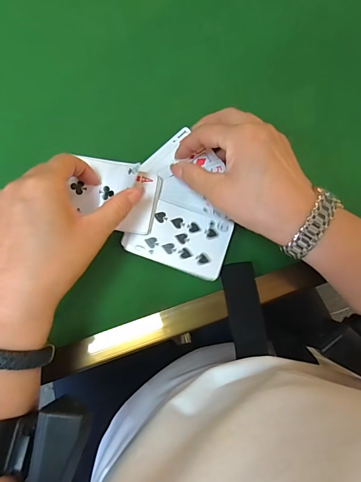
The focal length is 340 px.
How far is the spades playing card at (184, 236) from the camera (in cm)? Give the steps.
Opposite edges: (124, 233), (222, 266)
True size ≈ 9.8 cm
Size in the image = √((222 − 124)² + (266 − 233)²) = 103 px
Distance from the camera = focal length × true size / size in the image = 340 × 9.8 / 103 = 32.3 cm
